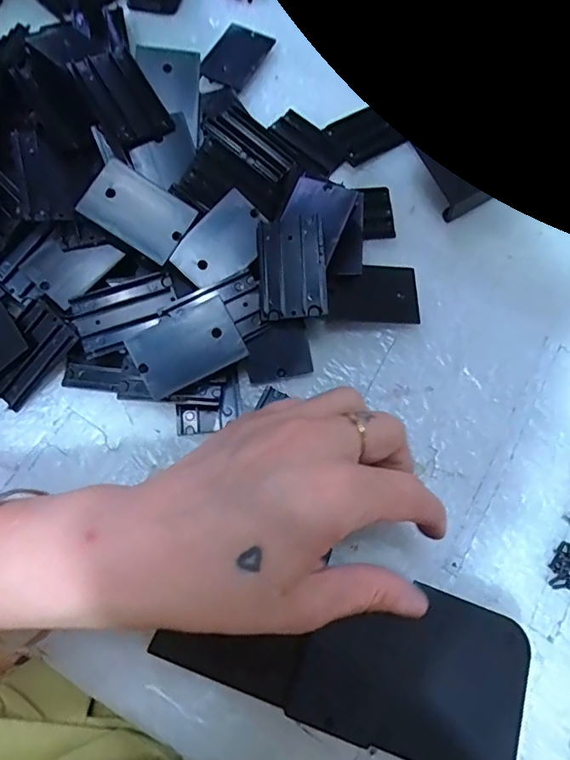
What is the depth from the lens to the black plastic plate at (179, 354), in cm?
26.6
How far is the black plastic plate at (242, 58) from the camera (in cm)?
35.2
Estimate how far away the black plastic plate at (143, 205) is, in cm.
27.5
